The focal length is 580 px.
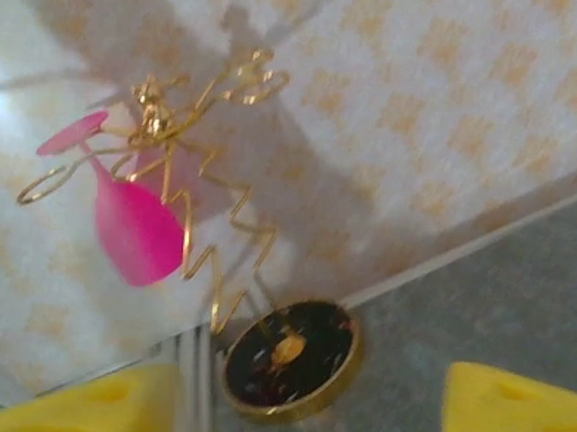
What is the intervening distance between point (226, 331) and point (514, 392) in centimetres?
70.0

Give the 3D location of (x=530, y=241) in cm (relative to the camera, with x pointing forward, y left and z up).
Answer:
(62.7, -26.7, -2.7)

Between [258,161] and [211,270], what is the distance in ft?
0.51

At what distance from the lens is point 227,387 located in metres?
0.61

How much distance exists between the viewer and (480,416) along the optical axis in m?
0.08

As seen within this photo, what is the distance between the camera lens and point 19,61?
59.1 cm

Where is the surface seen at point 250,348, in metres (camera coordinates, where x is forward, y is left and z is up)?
(0.650, 0.042, -0.145)

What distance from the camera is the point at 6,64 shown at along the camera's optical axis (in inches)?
23.23

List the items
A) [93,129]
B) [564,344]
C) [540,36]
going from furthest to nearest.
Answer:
[540,36] > [93,129] > [564,344]

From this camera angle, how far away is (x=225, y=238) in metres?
0.71

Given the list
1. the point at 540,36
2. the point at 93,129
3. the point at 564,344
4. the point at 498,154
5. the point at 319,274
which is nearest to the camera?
the point at 564,344

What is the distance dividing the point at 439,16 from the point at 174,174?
0.34 m

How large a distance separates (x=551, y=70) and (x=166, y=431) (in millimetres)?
686

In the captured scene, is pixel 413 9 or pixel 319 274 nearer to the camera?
pixel 413 9

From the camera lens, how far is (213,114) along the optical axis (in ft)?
2.09

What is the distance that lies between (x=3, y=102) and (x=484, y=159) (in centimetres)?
55.1

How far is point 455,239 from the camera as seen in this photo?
2.449ft

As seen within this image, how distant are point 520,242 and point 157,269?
392 millimetres

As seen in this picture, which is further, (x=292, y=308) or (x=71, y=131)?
(x=292, y=308)

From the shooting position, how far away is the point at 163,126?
1.627 ft

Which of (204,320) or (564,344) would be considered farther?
(204,320)

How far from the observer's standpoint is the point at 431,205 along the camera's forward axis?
0.72 metres

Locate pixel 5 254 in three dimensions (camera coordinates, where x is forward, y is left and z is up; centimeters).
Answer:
(68.9, 33.0, -4.4)
